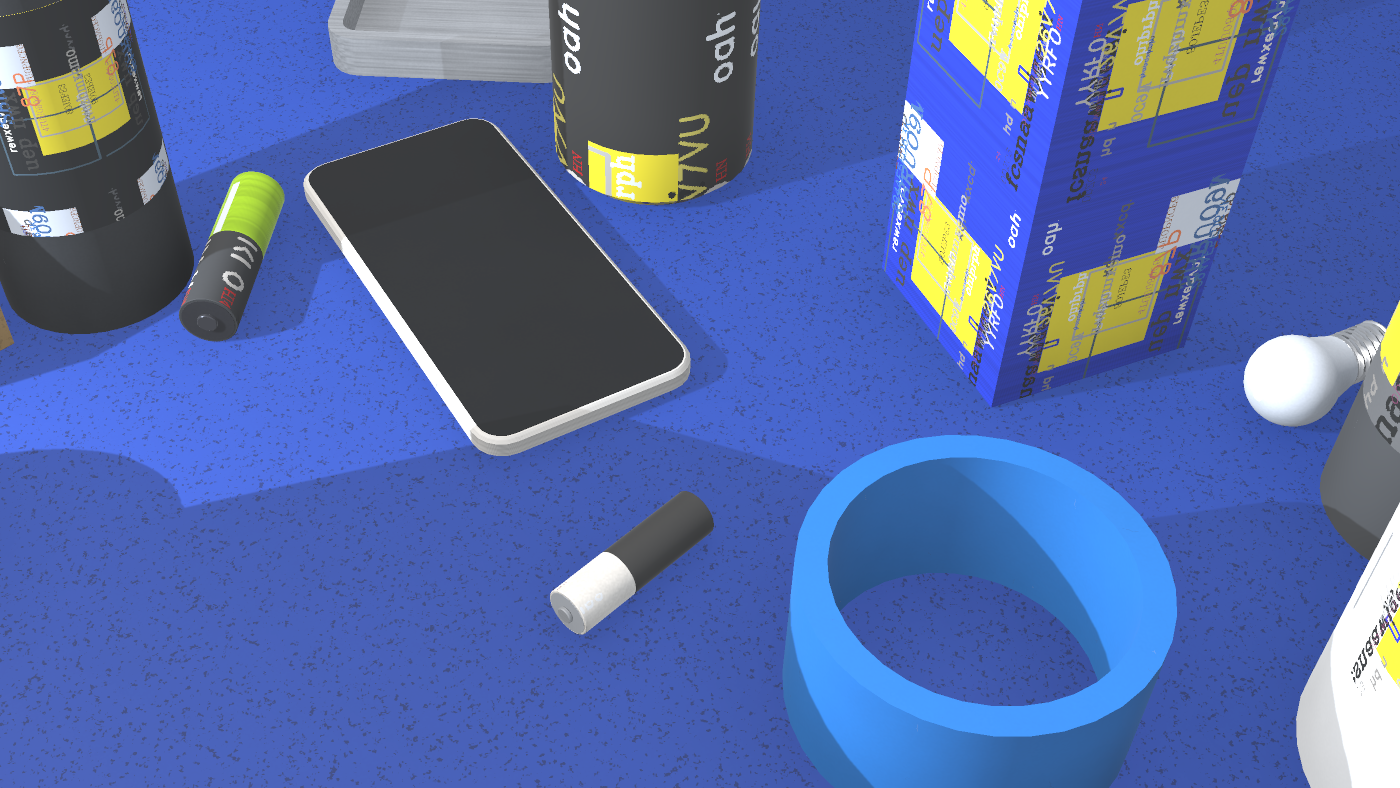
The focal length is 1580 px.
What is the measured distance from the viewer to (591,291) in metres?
0.511

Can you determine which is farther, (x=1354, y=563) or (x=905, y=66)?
(x=905, y=66)

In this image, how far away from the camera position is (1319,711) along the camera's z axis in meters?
0.394

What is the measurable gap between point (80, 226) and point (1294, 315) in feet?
1.267

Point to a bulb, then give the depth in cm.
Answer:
(1308, 372), 46.8 cm

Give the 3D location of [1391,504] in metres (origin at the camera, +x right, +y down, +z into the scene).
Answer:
(0.190, 0.030, 0.435)

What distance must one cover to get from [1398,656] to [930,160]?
20.2cm

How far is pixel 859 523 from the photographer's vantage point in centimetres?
41.1

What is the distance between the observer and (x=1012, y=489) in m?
0.415

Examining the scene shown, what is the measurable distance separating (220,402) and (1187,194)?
0.295m

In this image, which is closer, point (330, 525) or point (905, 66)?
point (330, 525)

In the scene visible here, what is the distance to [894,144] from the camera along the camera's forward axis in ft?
1.920

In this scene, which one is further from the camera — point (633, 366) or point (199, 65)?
point (199, 65)

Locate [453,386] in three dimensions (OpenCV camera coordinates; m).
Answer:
(-0.075, -0.002, 0.479)

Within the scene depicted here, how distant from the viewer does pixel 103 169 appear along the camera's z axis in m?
0.467

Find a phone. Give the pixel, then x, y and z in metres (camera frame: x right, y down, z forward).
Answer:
[495,286], at (-0.066, -0.035, 0.512)

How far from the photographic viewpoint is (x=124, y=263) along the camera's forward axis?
491mm

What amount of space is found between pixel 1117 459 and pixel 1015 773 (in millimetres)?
143

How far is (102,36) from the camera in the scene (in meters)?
0.446
